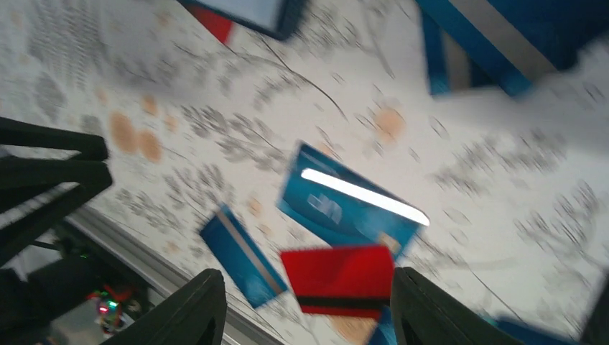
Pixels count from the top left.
Q1. Before grasping the glossy blue card @ (258, 282), does the gripper need to go left?
A1. yes

Q2. Could you estimate how far the glossy blue card @ (258, 282) is from the camera?
A2. The glossy blue card @ (258, 282) has a depth from the camera of 9.8 in.

